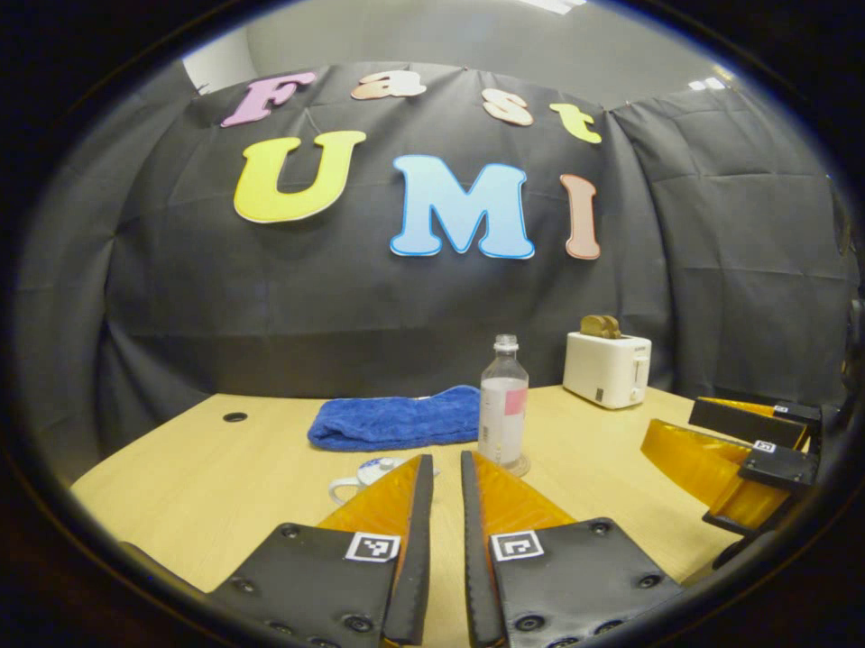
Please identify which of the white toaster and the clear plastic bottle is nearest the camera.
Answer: I'd say the clear plastic bottle.
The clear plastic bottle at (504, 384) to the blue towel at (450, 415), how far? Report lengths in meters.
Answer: 0.203 meters or so.
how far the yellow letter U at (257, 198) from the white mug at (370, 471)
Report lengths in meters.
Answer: Just about 0.727 meters.
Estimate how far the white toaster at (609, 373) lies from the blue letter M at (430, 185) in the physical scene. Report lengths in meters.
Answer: Straight line: 0.672 meters.
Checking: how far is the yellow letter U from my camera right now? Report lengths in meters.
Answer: Its depth is about 0.539 meters.
